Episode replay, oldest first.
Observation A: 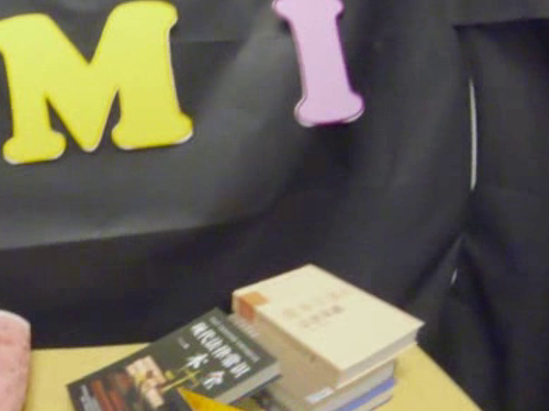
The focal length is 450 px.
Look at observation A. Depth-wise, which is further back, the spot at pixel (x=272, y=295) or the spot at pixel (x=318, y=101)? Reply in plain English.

Ranking the spot at pixel (x=272, y=295) and the spot at pixel (x=318, y=101) by depth, the farther comes out as the spot at pixel (x=318, y=101).

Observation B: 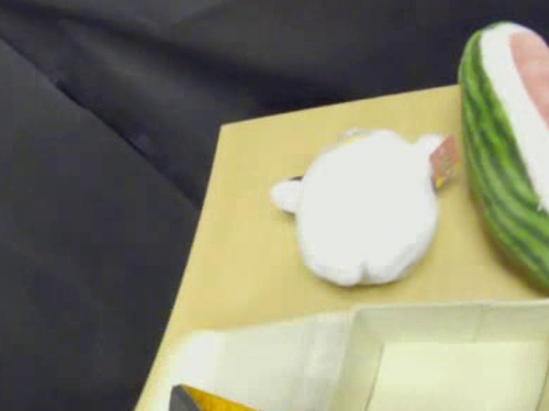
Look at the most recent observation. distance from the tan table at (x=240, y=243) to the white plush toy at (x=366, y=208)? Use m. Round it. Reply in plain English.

The white plush toy at (x=366, y=208) lies at a distance from the tan table at (x=240, y=243) of about 0.22m.

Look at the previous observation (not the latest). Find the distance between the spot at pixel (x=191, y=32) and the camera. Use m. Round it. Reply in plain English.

From where the picture was taken, the spot at pixel (x=191, y=32) is about 0.82m away.

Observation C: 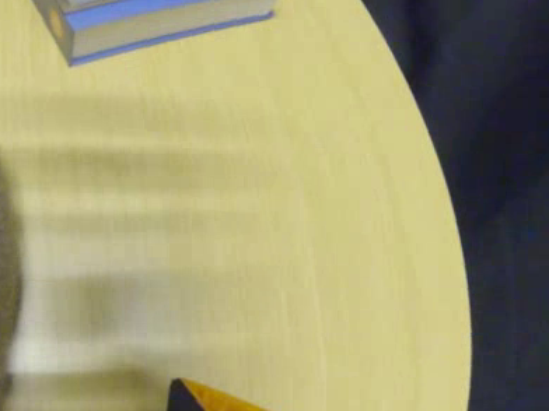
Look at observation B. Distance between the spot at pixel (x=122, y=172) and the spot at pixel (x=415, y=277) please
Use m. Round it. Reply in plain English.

From the spot at pixel (x=122, y=172) to the spot at pixel (x=415, y=277) it is 0.65m.

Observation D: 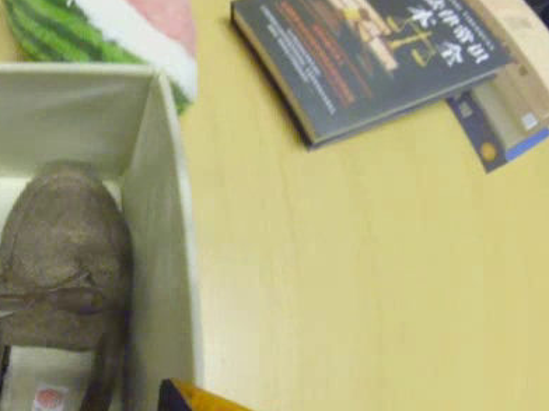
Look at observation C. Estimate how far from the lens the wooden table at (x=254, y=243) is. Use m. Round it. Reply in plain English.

The camera is separated from the wooden table at (x=254, y=243) by 0.24m.

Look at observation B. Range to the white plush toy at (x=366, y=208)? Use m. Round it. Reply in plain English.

The camera is separated from the white plush toy at (x=366, y=208) by 0.43m.

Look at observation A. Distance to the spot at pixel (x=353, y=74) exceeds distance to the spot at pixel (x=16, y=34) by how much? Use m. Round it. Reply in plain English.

Relative to the spot at pixel (x=16, y=34), the spot at pixel (x=353, y=74) is further back by 0.26m.

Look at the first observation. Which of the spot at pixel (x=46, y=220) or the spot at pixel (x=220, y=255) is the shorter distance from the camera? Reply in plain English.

The spot at pixel (x=46, y=220) and the spot at pixel (x=220, y=255) differ in depth, and the closer of them is the spot at pixel (x=46, y=220).

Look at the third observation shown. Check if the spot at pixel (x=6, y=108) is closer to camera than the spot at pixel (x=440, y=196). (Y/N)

Y

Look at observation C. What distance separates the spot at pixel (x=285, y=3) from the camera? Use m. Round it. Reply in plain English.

The estimated depth of the spot at pixel (x=285, y=3) from the camera is 0.31m.

